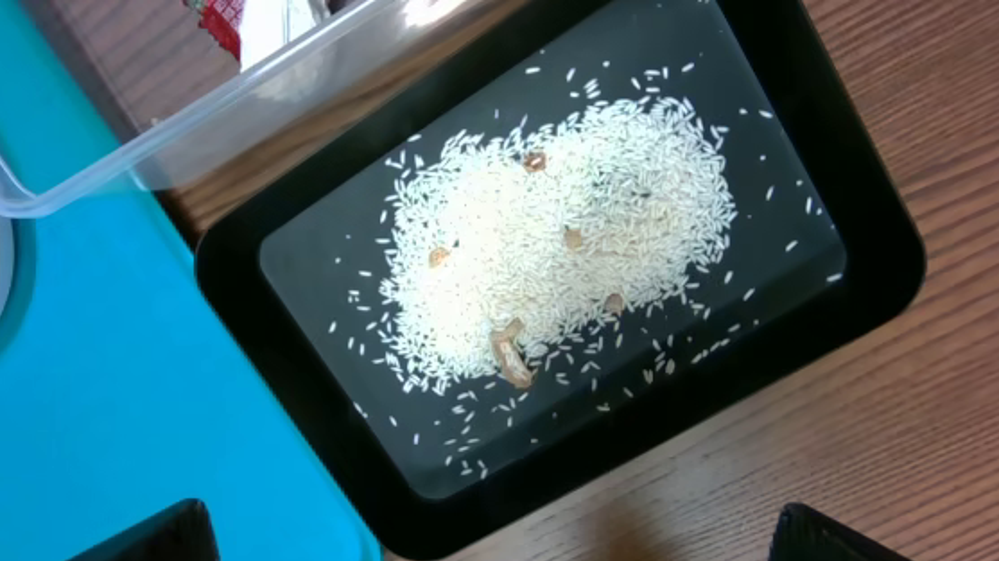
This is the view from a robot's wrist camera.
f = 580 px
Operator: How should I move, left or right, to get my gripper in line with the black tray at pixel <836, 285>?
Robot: Right
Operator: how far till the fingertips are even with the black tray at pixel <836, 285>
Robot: 190 mm
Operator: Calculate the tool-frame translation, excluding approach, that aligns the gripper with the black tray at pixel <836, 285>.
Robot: Right: 166 mm and down: 30 mm
